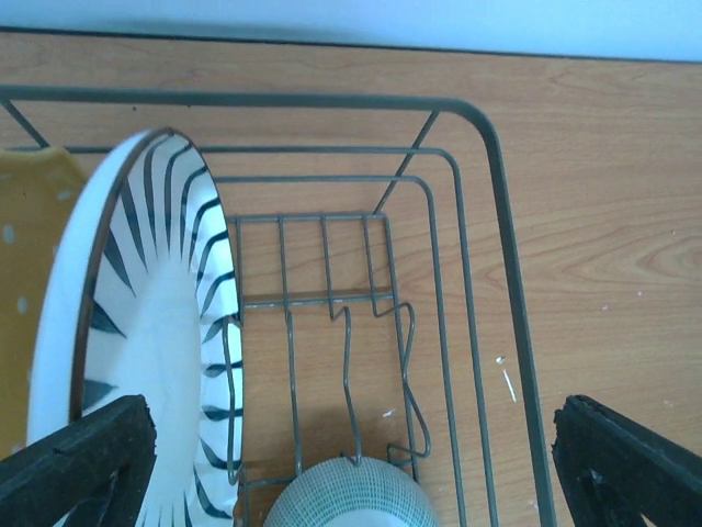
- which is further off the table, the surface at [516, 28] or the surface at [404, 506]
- Of the surface at [516, 28] and the surface at [404, 506], the surface at [404, 506] is higher.
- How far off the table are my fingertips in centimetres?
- To bring its tips level with the table, the hand must descend 19.9 cm.
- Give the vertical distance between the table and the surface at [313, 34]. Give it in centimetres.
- Relative to the table, the height of the surface at [313, 34] is 0.0 cm.
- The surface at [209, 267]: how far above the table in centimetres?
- Measured up from the table, the surface at [209, 267] is at 5.9 cm.
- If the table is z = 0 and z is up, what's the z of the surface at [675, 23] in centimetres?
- Measured up from the table, the surface at [675, 23] is at 3.5 cm.
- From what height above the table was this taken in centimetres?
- The camera is 29.7 cm above the table.
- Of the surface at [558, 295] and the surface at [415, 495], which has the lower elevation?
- The one that's lower is the surface at [558, 295].
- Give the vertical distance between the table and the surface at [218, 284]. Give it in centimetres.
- Measured up from the table, the surface at [218, 284] is at 5.0 cm.
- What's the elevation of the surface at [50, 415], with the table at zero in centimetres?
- Measured up from the table, the surface at [50, 415] is at 19.3 cm.
